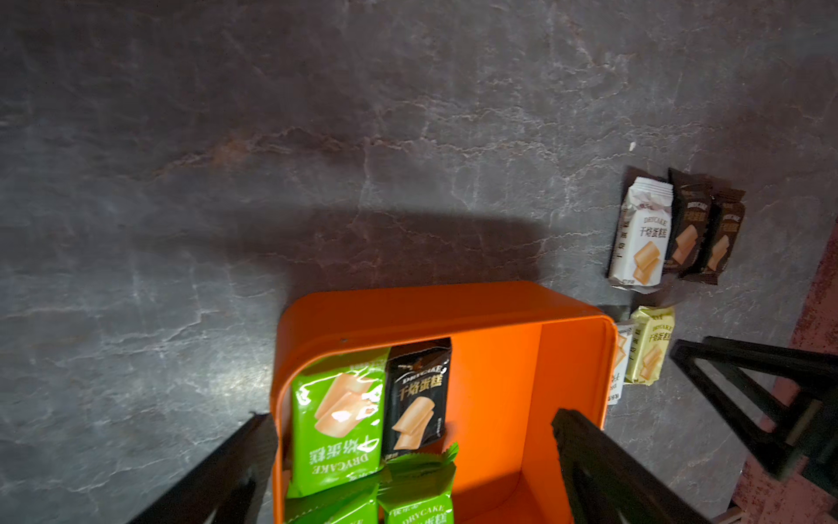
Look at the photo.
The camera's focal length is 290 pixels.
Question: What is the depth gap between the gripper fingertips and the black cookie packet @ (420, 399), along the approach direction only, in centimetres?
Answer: 5.8 cm.

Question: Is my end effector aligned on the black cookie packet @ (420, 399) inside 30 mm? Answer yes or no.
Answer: No.

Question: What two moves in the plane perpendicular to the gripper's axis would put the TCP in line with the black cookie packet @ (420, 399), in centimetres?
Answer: 0.3 cm right and 6.0 cm down.

